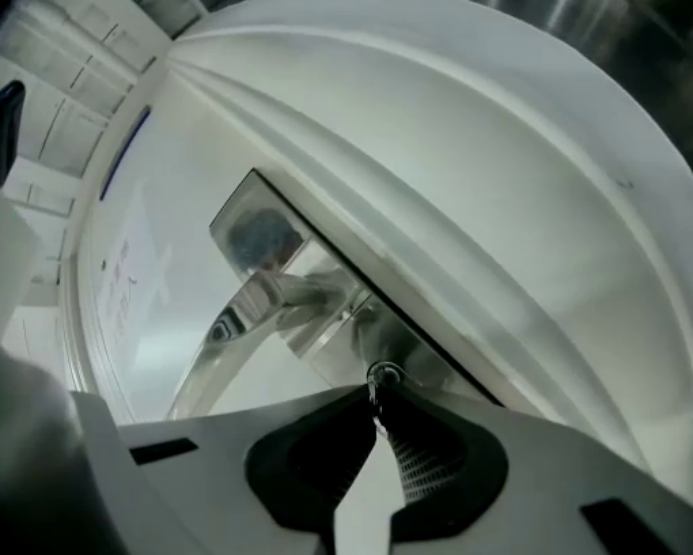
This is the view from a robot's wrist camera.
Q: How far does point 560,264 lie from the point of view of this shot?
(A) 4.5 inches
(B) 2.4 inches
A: (B) 2.4 inches
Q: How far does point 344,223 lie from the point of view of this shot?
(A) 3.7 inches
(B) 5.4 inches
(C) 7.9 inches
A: (B) 5.4 inches
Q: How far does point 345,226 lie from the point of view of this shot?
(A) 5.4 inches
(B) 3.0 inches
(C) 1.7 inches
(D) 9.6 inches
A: (A) 5.4 inches
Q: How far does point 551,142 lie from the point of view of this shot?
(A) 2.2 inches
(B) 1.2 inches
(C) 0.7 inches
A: (A) 2.2 inches
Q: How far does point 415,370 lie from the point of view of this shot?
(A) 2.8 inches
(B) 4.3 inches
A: (B) 4.3 inches
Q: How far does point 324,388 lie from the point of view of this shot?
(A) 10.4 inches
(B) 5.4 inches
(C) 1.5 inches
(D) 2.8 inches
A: (B) 5.4 inches
